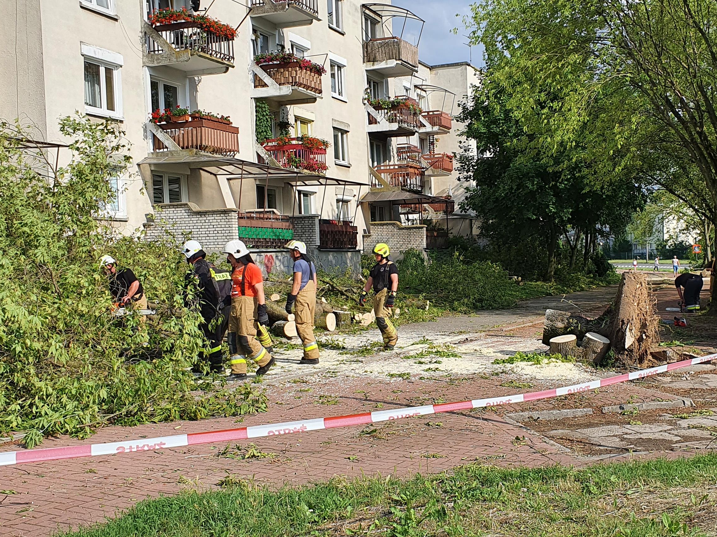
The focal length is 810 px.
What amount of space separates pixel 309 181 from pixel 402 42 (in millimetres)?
9669

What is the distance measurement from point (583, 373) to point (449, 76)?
42.7 meters

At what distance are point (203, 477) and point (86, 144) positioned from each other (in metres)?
4.61

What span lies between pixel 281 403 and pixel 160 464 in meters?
2.62

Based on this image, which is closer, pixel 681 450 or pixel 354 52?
pixel 681 450

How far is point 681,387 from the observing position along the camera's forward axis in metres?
9.36

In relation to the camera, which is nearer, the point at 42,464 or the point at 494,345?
the point at 42,464

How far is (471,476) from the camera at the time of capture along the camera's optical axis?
5500mm

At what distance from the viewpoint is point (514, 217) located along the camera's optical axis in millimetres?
31209

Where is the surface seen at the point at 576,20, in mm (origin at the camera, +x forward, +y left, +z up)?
(17501, -4774, 5446)

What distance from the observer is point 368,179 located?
35.1 m

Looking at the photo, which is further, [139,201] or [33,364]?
[139,201]

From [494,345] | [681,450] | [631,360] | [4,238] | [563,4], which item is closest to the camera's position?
[681,450]

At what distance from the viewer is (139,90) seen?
864 inches

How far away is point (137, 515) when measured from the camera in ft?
16.2

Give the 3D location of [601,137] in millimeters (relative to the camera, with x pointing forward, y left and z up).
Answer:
(18913, -5781, 3122)

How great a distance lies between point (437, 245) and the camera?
34.3 meters

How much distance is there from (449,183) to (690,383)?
39888mm

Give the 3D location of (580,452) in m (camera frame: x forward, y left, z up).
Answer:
(6.53, -1.82, -1.51)

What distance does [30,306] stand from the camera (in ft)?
24.2

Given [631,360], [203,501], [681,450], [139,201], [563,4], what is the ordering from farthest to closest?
[139,201], [563,4], [631,360], [681,450], [203,501]

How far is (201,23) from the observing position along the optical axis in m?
22.0

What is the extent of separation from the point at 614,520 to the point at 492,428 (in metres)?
3.14
